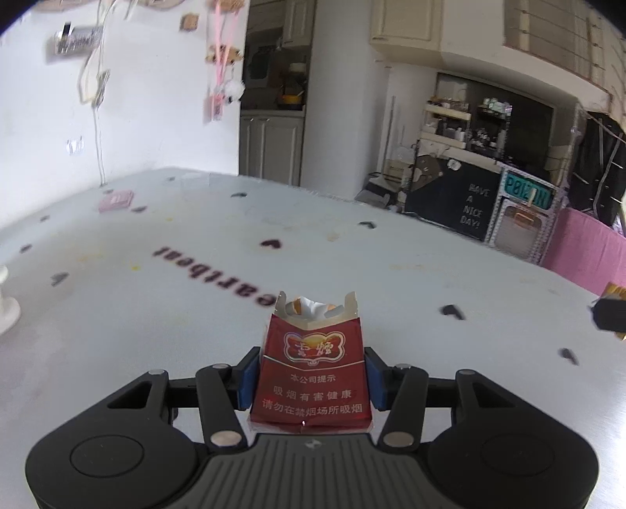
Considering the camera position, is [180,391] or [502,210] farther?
[502,210]

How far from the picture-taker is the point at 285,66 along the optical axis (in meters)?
1.968

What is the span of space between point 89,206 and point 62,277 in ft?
1.023

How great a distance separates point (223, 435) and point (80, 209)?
66.0 cm

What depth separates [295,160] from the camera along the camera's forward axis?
2164 mm

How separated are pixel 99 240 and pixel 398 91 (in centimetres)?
237.3

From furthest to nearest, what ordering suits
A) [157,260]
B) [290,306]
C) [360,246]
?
1. [360,246]
2. [157,260]
3. [290,306]

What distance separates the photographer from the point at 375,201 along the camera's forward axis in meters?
2.135

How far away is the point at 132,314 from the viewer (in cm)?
23.8

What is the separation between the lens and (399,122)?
2.025 m

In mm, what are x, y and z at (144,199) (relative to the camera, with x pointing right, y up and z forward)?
(-343, 177, 509)

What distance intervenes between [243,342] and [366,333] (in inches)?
4.09

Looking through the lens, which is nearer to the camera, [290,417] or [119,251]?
[290,417]

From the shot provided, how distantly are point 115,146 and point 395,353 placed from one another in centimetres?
87.5

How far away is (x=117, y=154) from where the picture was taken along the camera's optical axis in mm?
646

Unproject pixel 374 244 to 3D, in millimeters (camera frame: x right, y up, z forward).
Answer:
(87, 59, 404)

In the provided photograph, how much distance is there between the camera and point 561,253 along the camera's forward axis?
1.250 metres

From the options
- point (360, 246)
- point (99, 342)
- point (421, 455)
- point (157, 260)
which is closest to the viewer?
point (421, 455)

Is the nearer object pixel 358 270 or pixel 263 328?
pixel 263 328

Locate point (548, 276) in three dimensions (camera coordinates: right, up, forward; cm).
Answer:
(41.1, 1.7, 38.6)

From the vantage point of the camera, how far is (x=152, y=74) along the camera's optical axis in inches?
23.70

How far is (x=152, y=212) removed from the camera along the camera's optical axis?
450mm

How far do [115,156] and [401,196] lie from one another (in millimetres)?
1880
